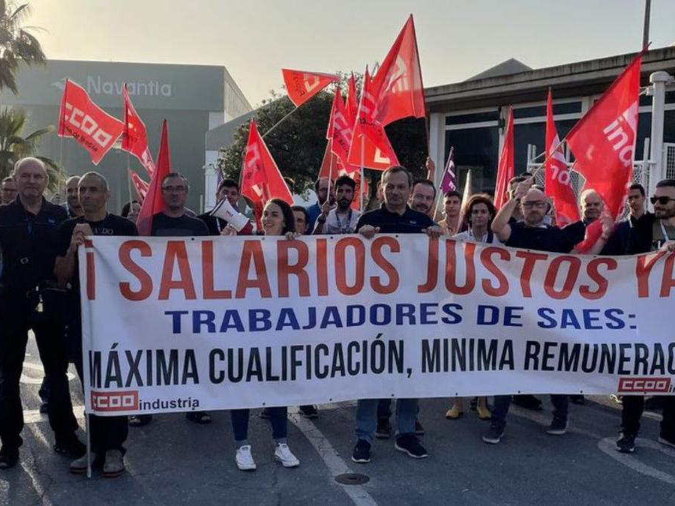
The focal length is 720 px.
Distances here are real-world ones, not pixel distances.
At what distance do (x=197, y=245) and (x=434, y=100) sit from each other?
11.8 metres

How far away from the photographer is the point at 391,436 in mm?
5454

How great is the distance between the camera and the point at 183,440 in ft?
17.8

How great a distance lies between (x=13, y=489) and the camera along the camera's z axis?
174 inches

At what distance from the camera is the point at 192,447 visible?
5.28 m

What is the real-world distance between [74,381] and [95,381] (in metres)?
2.94

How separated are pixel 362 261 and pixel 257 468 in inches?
60.9

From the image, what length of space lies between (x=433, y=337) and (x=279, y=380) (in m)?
1.09

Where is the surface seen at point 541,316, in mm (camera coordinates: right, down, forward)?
(1434, 449, 5050)

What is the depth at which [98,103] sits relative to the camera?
5897cm

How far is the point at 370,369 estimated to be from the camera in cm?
490

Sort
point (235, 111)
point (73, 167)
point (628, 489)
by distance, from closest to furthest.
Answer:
1. point (628, 489)
2. point (73, 167)
3. point (235, 111)

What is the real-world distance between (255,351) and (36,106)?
199ft

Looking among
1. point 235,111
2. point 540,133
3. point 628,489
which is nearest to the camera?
point 628,489

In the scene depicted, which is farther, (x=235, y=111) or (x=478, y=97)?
(x=235, y=111)

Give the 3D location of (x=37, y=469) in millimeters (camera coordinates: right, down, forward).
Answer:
(-1935, 1401, 4751)

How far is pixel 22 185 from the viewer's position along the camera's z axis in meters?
4.78

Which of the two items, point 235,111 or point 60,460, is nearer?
point 60,460

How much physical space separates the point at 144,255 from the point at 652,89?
8.50m

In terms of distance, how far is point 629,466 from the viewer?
488 centimetres

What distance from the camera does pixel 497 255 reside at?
5.08 m

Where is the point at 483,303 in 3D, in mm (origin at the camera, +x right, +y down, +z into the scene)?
(1021, 352, 5033)
